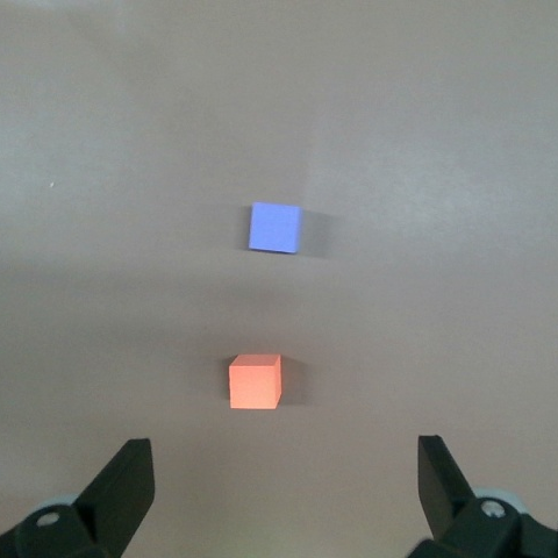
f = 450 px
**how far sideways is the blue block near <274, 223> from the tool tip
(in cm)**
left 3.7 centimeters

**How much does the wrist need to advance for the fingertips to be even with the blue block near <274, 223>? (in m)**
0.426 meters

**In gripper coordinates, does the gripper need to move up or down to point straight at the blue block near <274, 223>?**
up

